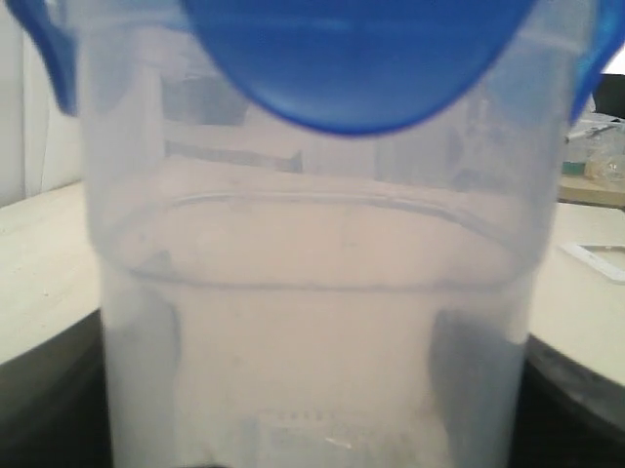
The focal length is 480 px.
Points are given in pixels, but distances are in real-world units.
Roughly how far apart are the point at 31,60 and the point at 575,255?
58.5cm

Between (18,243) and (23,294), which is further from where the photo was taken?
(18,243)

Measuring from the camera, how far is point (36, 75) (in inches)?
20.60

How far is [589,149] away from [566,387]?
3.300 ft

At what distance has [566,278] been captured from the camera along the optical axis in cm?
40.3

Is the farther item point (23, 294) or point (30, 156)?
point (30, 156)

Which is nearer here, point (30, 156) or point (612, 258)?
point (612, 258)

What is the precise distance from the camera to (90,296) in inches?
12.95

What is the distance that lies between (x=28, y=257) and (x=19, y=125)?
207 millimetres

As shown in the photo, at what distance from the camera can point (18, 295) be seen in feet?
1.07

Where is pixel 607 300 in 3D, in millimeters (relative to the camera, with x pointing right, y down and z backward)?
(225, 67, -368)

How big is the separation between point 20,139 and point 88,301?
0.29 m

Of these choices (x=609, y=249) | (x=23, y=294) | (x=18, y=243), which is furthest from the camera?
(x=609, y=249)

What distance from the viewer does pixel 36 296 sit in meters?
0.33

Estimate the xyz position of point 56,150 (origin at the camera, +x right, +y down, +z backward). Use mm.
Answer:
(-294, -71, -562)

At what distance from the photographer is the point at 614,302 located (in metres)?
0.36

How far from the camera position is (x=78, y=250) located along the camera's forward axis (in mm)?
401

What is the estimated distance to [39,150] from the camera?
21.39 inches

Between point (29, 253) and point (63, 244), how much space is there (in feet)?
0.09

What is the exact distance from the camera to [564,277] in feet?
1.33

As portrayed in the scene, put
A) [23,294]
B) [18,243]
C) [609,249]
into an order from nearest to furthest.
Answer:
[23,294], [18,243], [609,249]

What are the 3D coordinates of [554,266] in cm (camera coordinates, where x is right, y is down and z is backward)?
(21.5, 4.8, -42.7)

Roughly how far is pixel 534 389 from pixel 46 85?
0.58 metres
